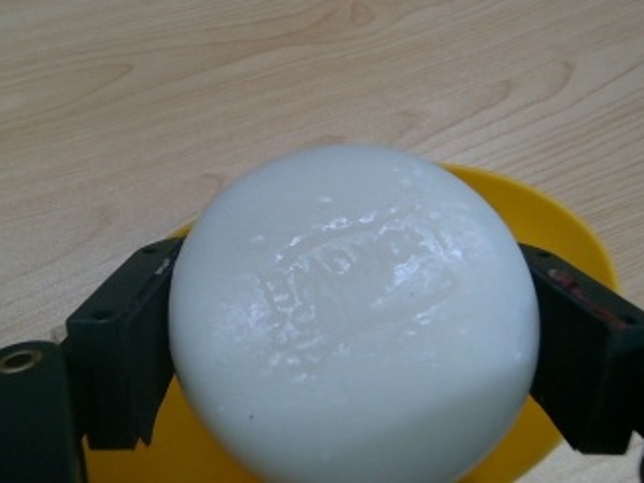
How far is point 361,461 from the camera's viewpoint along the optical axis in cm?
6.4

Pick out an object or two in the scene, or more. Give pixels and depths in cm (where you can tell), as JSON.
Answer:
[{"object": "glossy white ball", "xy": [353, 310]}, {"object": "yellow bowl", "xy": [564, 228], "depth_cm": 11.2}]

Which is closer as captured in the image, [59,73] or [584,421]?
[584,421]

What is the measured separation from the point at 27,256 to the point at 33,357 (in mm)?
101

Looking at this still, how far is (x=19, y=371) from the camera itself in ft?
0.192

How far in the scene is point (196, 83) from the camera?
0.578 feet

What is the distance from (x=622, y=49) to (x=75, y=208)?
251 millimetres

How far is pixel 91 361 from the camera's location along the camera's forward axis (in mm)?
63

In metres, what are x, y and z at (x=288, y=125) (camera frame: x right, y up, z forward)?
(-0.014, 0.046, 0.175)

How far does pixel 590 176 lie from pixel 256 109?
0.457 feet

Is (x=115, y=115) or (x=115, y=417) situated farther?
(x=115, y=115)

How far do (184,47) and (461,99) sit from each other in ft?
0.396

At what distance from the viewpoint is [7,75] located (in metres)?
0.166

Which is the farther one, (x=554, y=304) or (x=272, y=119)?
(x=272, y=119)

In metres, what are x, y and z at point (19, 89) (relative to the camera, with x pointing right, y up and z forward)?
(-0.120, 0.060, 0.165)

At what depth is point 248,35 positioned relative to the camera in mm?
188

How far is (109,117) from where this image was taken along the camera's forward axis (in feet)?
0.544

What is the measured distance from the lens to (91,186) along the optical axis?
6.10 inches
